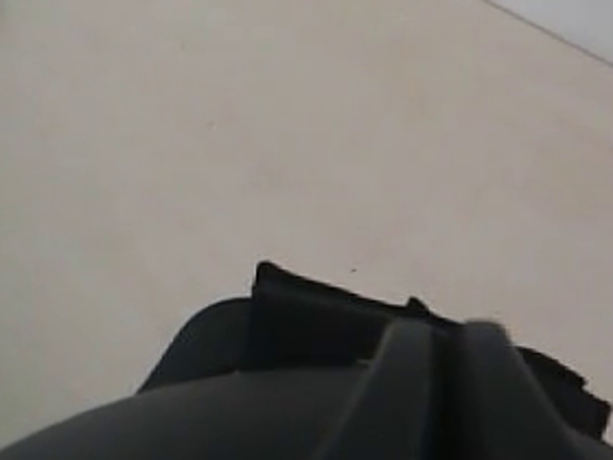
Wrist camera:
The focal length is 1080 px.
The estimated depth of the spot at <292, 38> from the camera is 703 millimeters.
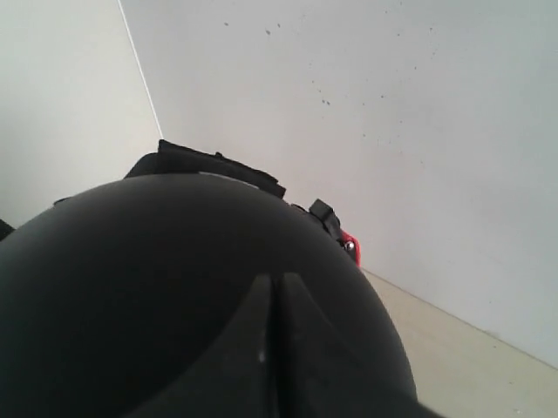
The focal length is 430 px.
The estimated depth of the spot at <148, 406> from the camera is 60 millimeters.
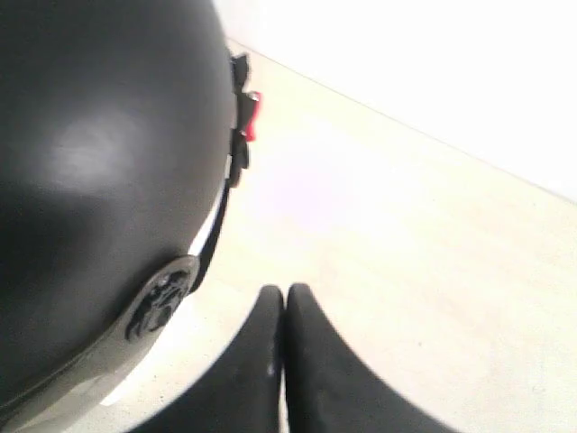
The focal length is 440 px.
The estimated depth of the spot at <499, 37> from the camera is 498 millimeters.
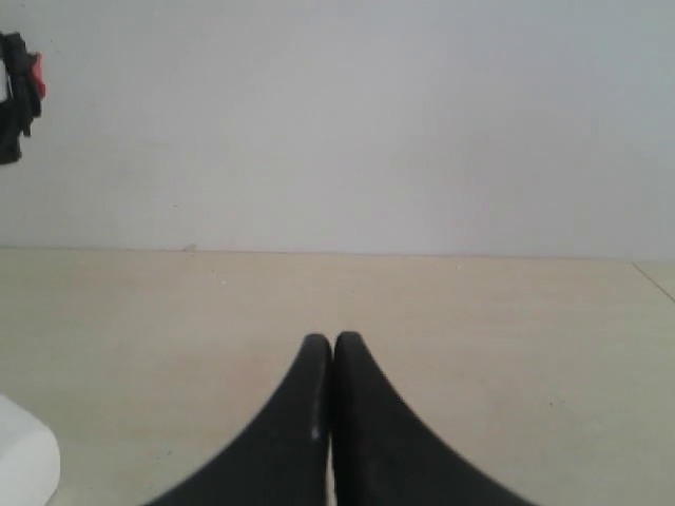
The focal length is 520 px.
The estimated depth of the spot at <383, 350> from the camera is 499 millimeters.
